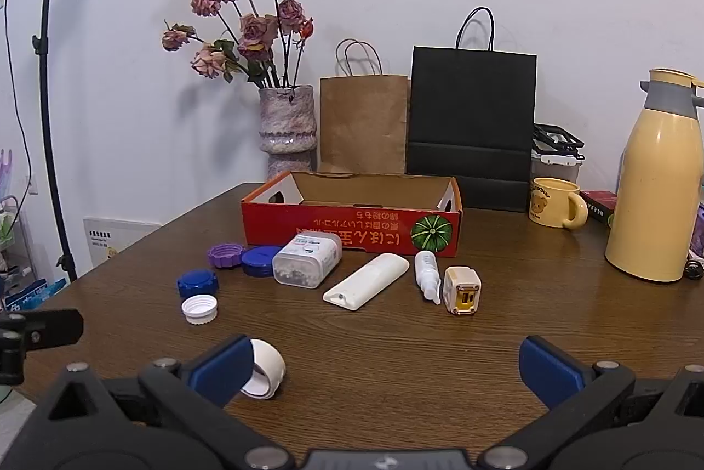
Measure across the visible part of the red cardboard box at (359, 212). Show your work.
Physical size ≈ 32.9 cm
Edge pixels: (241, 208), (461, 217)
Size in the image = √((461 - 241)² + (217 - 208)²) = 220 px
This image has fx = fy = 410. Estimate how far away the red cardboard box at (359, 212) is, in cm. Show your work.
Distance from the camera = focal length · physical size / size in the image = 410 · 32.9 / 220 = 61.3 cm
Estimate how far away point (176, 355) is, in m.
0.357
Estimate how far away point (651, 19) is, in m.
0.708
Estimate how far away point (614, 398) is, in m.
0.071
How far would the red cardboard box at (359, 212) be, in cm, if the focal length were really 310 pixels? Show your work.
Distance from the camera = focal length · physical size / size in the image = 310 · 32.9 / 220 = 46.4 cm
